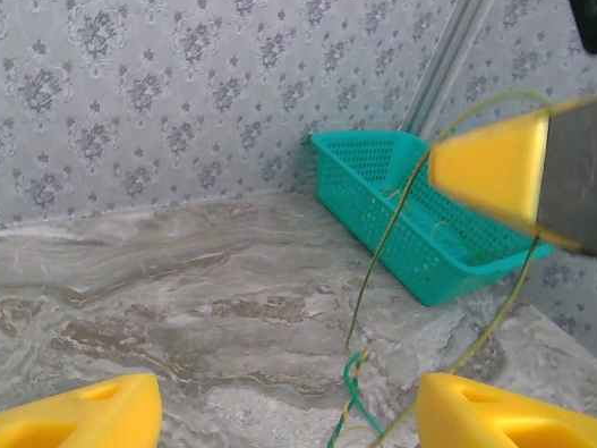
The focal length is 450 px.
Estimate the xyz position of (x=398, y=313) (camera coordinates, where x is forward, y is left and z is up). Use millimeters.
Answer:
(597, -133, -120)

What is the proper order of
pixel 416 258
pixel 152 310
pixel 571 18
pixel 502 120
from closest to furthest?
1. pixel 152 310
2. pixel 416 258
3. pixel 571 18
4. pixel 502 120

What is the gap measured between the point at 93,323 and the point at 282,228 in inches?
12.33

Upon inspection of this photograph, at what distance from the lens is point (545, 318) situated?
27.05 inches

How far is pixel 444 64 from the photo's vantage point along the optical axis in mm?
817

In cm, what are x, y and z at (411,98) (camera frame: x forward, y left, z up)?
(85.8, -21.5, 24.0)

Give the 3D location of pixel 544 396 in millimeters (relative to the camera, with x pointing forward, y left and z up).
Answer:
(552, -303, -213)

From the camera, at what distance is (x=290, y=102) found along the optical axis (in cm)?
68.8

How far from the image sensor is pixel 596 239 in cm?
15.4

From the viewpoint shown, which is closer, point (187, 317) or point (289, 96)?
point (187, 317)

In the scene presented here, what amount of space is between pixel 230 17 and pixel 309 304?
0.37 metres

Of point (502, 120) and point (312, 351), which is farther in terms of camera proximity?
point (502, 120)

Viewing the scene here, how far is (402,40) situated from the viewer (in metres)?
0.75

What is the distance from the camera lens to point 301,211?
0.73 m

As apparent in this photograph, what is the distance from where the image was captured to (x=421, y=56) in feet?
2.62

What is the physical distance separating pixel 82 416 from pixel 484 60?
2.814 feet

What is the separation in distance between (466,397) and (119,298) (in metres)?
0.47

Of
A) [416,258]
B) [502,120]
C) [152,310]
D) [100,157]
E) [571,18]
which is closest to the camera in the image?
[152,310]

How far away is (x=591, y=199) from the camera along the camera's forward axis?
0.15 metres

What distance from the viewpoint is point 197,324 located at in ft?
1.59

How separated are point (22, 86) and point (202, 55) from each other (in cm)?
20.8

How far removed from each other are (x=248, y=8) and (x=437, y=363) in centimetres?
49.6

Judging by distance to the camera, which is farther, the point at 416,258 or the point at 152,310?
the point at 416,258
